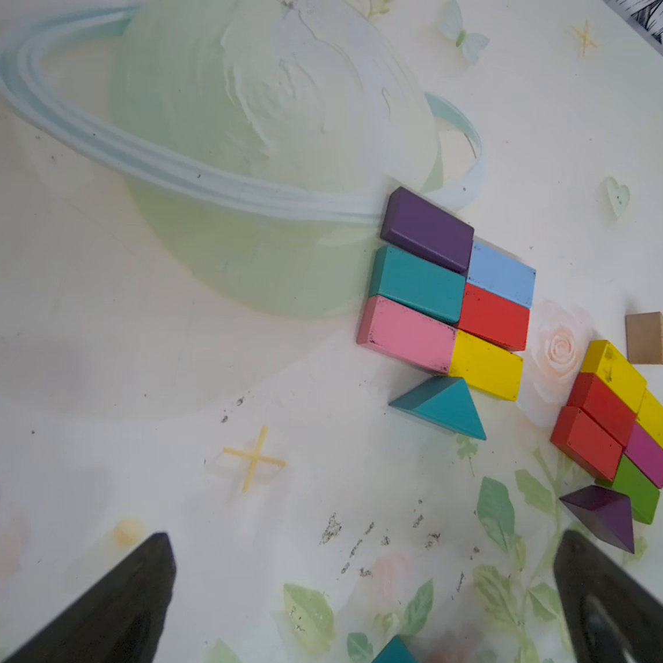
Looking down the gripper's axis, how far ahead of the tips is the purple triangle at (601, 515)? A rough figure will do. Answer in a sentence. The axial distance from the jaws to the purple triangle at (601, 515) is 13cm.
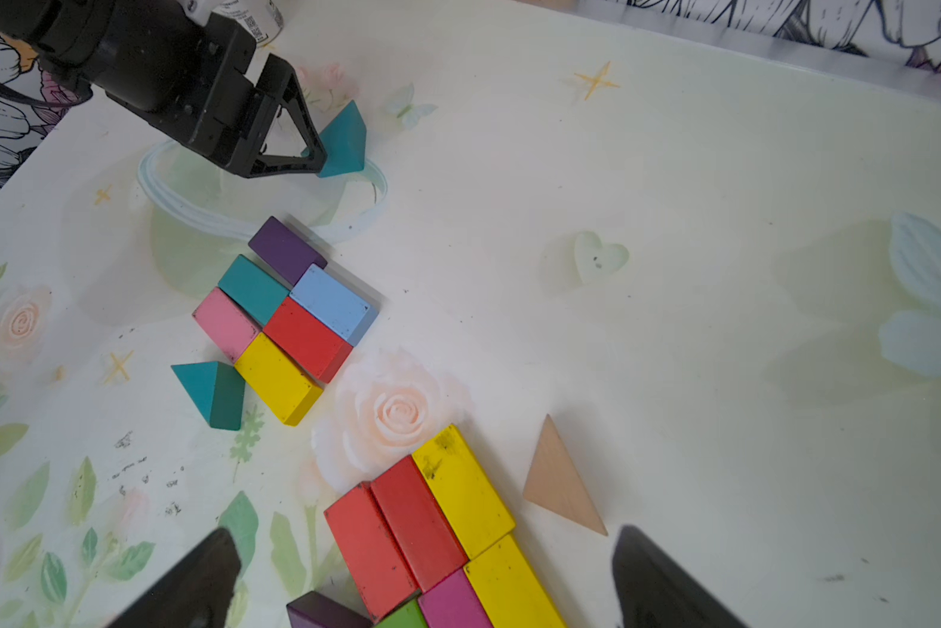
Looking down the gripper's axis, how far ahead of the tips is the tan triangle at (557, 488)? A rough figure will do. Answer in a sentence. The axial distance from the jaws to the tan triangle at (557, 488) is 8cm.
